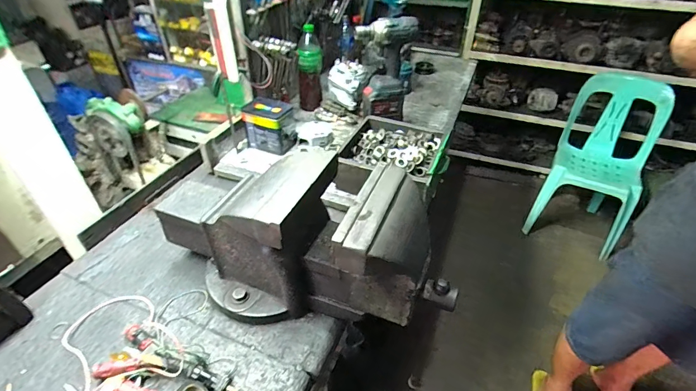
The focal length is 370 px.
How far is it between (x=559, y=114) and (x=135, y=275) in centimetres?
244.9

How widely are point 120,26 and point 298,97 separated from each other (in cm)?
107.1

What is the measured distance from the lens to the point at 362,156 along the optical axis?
3.135ft

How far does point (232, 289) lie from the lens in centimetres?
69.1

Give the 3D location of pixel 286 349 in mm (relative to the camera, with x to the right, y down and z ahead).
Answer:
(-108, 273, 647)

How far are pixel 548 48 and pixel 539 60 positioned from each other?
0.212 m

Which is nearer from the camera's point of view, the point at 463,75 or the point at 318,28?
the point at 318,28

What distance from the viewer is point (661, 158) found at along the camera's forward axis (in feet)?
7.245

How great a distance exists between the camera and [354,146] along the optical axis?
98.2cm

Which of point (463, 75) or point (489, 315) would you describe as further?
point (489, 315)

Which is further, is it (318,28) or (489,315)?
(489,315)

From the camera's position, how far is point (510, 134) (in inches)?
95.97

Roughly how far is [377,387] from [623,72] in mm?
1934

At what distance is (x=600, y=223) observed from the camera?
2.298m

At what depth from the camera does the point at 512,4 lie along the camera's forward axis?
6.752 feet

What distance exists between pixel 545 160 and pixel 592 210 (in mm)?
423

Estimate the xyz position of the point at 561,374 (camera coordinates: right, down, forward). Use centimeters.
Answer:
(77.0, 64.5, 131.5)

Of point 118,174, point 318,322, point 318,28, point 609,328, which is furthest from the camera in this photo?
point 318,28

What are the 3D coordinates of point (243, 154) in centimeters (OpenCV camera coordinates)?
(-31.0, -12.2, 108.5)

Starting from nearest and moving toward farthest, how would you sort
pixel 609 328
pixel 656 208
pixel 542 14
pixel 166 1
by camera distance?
1. pixel 656 208
2. pixel 609 328
3. pixel 166 1
4. pixel 542 14

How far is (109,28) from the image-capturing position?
64.98 inches

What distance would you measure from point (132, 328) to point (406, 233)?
0.523 m

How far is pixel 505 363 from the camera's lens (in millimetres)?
1653
